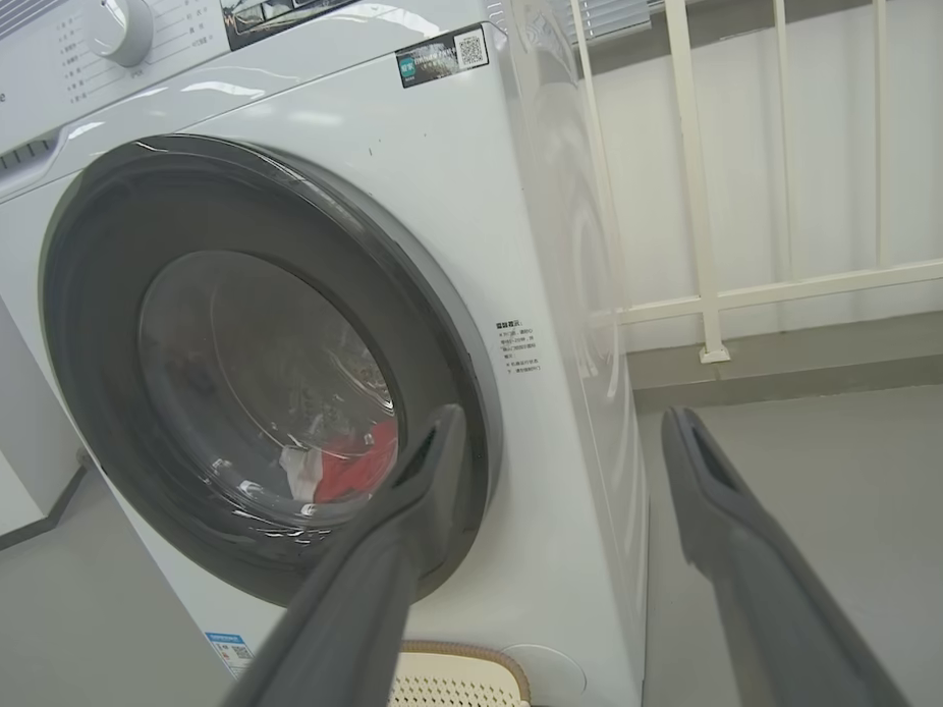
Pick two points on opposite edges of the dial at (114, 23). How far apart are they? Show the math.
Real size ≈ 5.8 cm
Opposite edges: (84, 8), (152, 42)
Size in the image = √((152 - 84)² + (42 - 8)²) = 76 px
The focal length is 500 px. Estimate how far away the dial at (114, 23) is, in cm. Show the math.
Depth = focal length × real size / size in the image = 500 × 5.8 / 76 = 38.2 cm
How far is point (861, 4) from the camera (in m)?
1.05
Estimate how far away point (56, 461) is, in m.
1.68
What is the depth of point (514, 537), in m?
0.50
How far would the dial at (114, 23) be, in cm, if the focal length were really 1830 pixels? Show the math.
Depth = focal length × real size / size in the image = 1830 × 5.8 / 76 = 139.7 cm
